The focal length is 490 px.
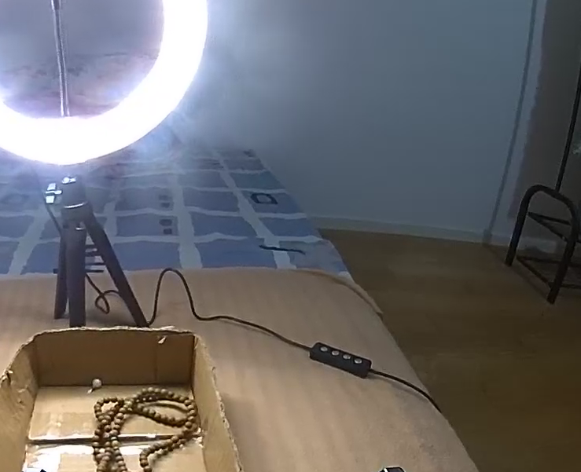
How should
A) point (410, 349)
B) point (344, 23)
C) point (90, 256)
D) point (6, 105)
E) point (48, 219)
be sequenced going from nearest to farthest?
point (6, 105)
point (90, 256)
point (48, 219)
point (410, 349)
point (344, 23)

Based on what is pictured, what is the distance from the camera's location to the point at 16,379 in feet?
1.16

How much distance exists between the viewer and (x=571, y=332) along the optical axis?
146.0 cm

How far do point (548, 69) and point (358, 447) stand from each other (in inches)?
83.16

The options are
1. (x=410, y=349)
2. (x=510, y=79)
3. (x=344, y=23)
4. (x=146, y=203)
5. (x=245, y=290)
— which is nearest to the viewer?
(x=245, y=290)

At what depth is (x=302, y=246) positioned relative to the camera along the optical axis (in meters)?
0.88

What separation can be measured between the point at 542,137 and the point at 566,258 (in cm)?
71.1

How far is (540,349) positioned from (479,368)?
0.30 m

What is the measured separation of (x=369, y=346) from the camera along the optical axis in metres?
0.58

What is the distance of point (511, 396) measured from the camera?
1085 millimetres

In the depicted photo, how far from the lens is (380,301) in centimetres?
145.4

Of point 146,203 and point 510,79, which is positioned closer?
point 146,203

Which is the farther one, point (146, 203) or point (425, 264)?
point (425, 264)

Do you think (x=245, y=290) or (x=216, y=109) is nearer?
(x=245, y=290)

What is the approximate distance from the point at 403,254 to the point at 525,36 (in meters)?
1.15

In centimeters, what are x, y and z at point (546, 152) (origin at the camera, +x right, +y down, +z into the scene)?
(120.6, -44.8, 205.0)

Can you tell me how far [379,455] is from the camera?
400mm

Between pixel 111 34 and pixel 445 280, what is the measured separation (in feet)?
4.59

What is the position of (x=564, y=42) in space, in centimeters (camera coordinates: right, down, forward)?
(127.4, -96.0, 186.1)

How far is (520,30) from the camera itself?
1810mm

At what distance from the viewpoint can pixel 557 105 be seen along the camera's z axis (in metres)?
1.97

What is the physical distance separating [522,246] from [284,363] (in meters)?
1.96

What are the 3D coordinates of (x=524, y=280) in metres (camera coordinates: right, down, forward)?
(0.961, 0.134, 1.815)
